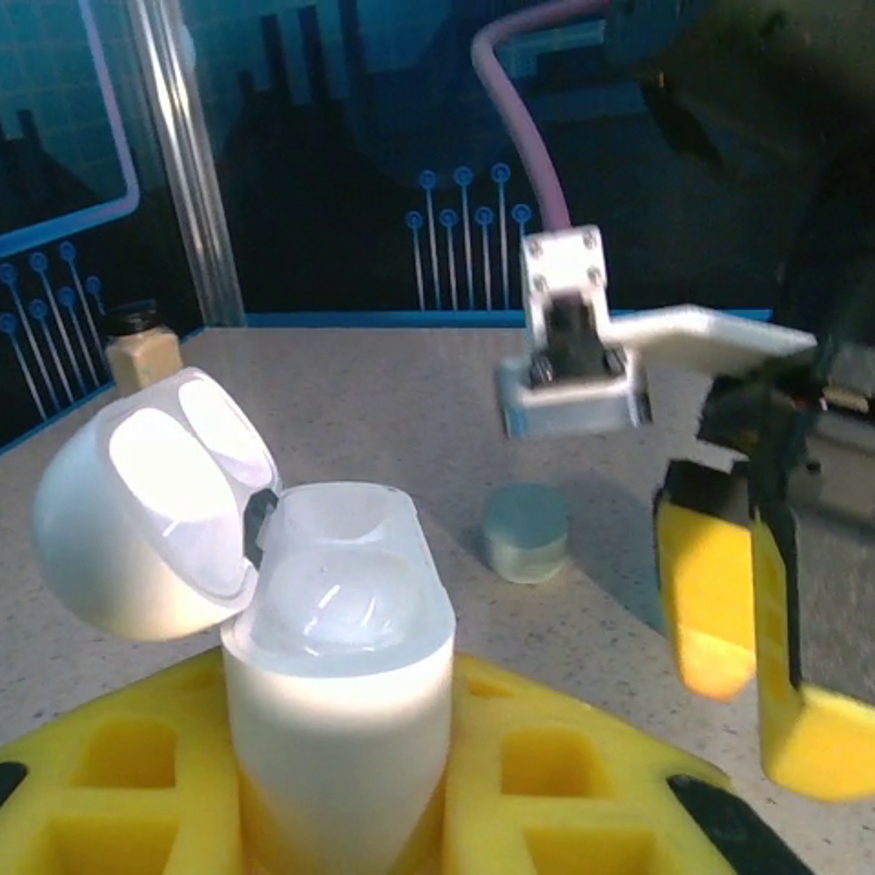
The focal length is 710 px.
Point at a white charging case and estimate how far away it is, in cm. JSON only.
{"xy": [339, 679], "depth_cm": 5.5}
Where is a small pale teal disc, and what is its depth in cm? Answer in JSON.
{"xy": [527, 533], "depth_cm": 33.6}
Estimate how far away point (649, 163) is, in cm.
61.3
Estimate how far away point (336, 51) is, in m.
0.685
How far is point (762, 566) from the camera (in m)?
0.159
